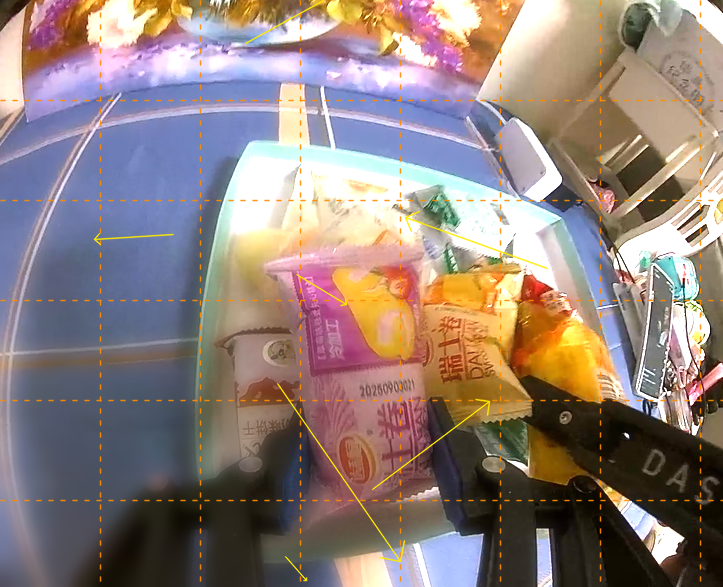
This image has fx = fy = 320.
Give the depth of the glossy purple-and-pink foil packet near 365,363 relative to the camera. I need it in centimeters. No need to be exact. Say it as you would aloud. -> ten centimetres
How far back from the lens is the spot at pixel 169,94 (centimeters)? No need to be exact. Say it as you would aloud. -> twenty-four centimetres
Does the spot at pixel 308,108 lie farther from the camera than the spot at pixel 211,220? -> yes
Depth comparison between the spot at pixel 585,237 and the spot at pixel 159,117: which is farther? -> the spot at pixel 585,237
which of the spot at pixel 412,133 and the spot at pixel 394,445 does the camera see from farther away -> the spot at pixel 412,133
